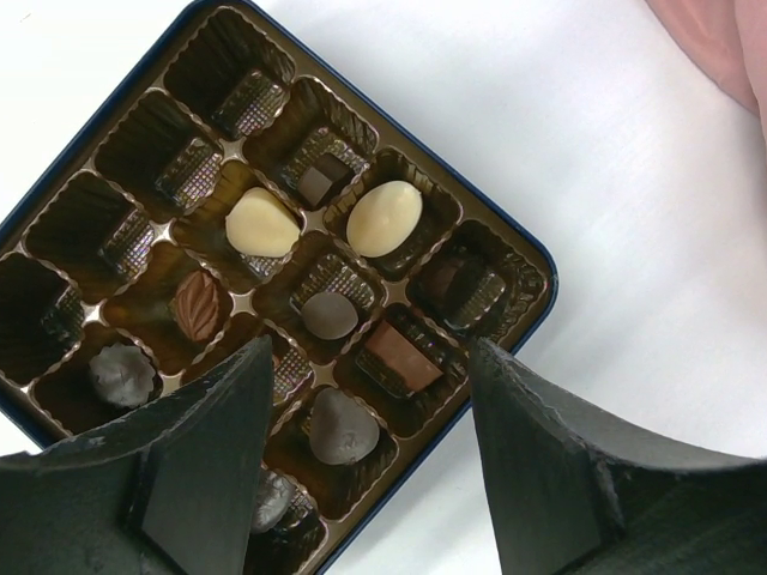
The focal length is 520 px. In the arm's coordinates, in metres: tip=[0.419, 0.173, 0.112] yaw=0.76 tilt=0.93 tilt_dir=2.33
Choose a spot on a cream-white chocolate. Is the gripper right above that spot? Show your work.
Cream-white chocolate: at (382, 222)
Spot straight below the gripper: (371, 335)
Offset right in the picture ≈ 0.004 m
Offset up in the picture ≈ 0.048 m
Picture right, in the arm's axes = (cos(yaw), sin(yaw)) = (cos(0.76), sin(0.76)) = (0.725, 0.689)
Picture up, in the arm's axes = (-sin(yaw), cos(yaw)) = (-0.689, 0.725)
Move = offset right × picture right + offset up × picture up = 0.004 × (0.725, 0.689) + 0.048 × (-0.689, 0.725) = (-0.030, 0.038) m
New position = tip + move = (0.419, 0.173) + (-0.030, 0.038) = (0.389, 0.211) m
Length of the move = √((-0.030)² + 0.038²) = 0.048 m
Lined up (within 0.02 m)? 0.048 ≥ 0.02, so no
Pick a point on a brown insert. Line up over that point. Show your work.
Brown insert: at (393, 168)
Spot straight below the gripper: (371, 335)
Offset right in the picture ≈ 0.008 m
Offset up in the picture ≈ 0.070 m
Picture right, in the arm's axes = (cos(yaw), sin(yaw)) = (cos(0.76), sin(0.76)) = (0.725, 0.689)
Picture up, in the arm's axes = (-sin(yaw), cos(yaw)) = (-0.689, 0.725)
Move = offset right × picture right + offset up × picture up = 0.008 × (0.725, 0.689) + 0.070 × (-0.689, 0.725) = (-0.042, 0.056) m
New position = tip + move = (0.419, 0.173) + (-0.042, 0.056) = (0.377, 0.229) m
Length of the move = √((-0.042)² + 0.056²) = 0.070 m
Lined up already (within 0.02 m)? 0.070 ≥ 0.02, so no
